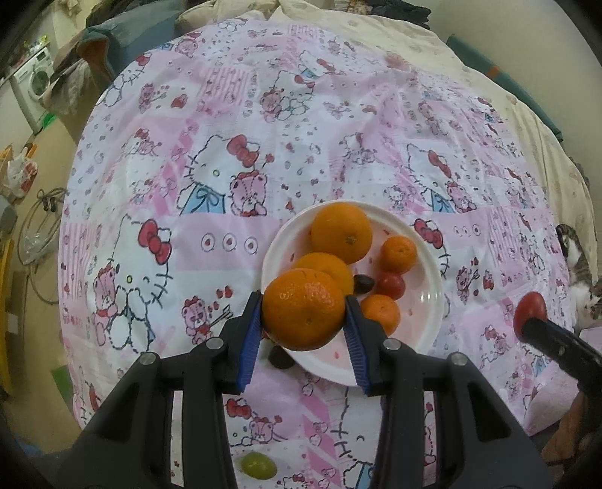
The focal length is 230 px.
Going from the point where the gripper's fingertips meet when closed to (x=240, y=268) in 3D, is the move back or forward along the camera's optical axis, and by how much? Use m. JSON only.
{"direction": "forward", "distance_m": 0.088}

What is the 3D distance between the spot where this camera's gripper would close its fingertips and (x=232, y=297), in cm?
10.2

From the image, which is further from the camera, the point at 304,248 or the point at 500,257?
the point at 500,257

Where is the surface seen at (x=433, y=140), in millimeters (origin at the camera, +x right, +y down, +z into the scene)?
(247, -191, 358)

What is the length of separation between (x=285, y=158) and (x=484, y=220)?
32.3cm

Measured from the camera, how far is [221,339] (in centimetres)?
8.0

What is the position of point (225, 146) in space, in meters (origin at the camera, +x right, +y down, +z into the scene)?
(-0.101, -0.125, 0.276)

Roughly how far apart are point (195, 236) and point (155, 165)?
0.383 ft

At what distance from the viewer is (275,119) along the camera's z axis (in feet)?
1.05

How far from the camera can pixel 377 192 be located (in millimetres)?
292

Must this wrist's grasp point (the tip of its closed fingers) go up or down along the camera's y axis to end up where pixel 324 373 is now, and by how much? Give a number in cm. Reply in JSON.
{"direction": "down", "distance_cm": 7.7}

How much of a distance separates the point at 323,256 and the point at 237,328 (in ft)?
0.41

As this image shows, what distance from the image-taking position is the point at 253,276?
219mm

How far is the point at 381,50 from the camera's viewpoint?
0.57m

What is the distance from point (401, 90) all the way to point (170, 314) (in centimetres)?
57.4

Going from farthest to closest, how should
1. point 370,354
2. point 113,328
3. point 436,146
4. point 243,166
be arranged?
point 436,146, point 243,166, point 113,328, point 370,354

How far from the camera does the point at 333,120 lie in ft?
1.09

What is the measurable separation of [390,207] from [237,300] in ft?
0.71

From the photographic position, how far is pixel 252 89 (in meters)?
0.34

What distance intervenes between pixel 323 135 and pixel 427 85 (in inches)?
18.21

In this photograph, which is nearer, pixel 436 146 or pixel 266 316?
pixel 266 316

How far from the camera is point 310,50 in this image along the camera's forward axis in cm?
42.1

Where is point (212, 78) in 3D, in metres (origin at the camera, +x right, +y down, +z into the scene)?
(-0.160, -0.288, 0.314)

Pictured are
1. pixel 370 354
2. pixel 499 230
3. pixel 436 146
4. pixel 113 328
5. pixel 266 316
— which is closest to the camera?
pixel 370 354

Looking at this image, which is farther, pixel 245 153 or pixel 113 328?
pixel 245 153

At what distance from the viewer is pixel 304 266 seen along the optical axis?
0.20 metres

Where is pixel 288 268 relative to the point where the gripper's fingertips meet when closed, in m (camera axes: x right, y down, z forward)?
(-0.014, -0.008, 0.100)
